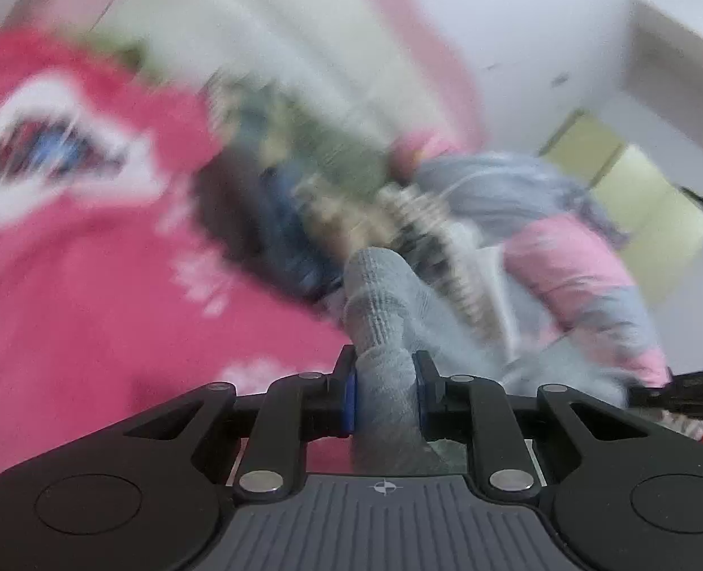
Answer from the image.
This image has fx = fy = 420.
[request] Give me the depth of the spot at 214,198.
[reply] Approx. 37.3cm
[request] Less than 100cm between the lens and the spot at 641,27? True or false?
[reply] False
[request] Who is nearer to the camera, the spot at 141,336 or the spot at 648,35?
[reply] The spot at 141,336
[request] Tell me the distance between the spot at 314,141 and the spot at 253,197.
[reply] Approx. 41.1cm
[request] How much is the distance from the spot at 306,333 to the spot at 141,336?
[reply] Approx. 16.9cm
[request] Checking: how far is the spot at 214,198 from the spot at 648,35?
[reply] Approx. 277.3cm
